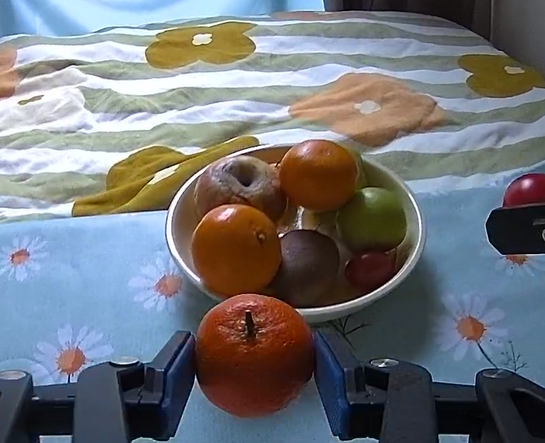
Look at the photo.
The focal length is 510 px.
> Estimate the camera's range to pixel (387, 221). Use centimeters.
Roughly 37.0 centimeters
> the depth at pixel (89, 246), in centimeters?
Roughly 42.0 centimeters
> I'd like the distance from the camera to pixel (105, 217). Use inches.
Roughly 17.7 inches
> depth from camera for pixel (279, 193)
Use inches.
Roughly 15.0 inches
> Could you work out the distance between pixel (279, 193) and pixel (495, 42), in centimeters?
Roughly 137.8 centimeters
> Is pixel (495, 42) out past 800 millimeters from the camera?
Yes
